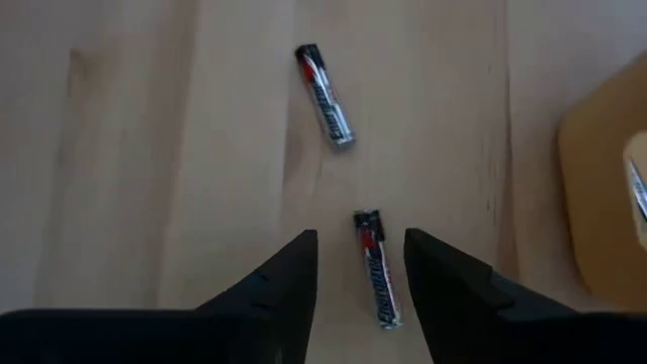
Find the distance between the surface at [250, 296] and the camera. The distance between the lens and the surface at [250, 296] is 63mm.
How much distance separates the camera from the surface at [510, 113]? The photo places the surface at [510, 113] at a depth of 134mm.
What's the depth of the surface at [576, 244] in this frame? The range from the camera to the surface at [576, 244] is 123mm.
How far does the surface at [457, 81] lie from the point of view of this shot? The camera sees the surface at [457, 81] at a depth of 135mm.
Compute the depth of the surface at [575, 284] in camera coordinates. The surface at [575, 284] is at a depth of 125mm.
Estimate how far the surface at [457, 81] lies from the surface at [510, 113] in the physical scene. The actual distance between the surface at [510, 113] and the surface at [457, 81] is close to 25mm.
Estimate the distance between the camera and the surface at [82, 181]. The surface at [82, 181] sits 127mm from the camera.
